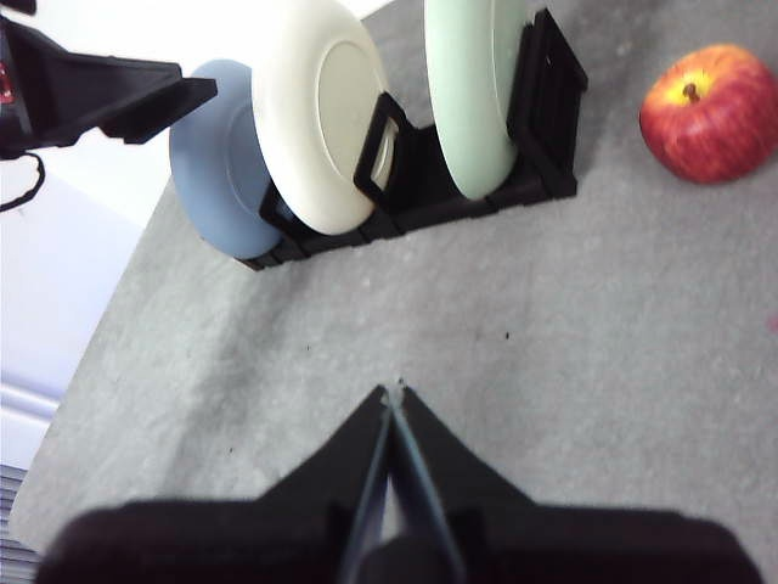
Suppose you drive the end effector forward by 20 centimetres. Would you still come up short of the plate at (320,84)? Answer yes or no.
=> yes
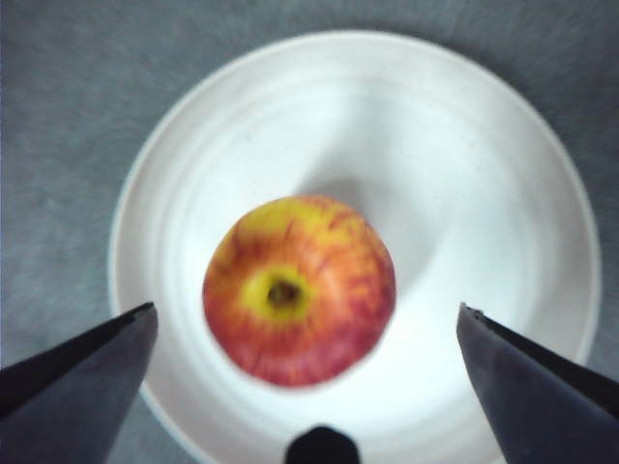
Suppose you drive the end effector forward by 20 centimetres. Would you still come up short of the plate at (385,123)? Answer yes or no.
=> no
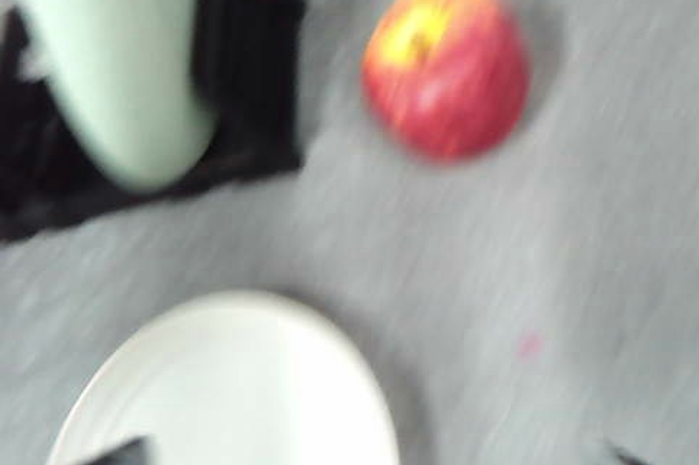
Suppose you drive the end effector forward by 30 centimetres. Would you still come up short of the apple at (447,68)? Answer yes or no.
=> no
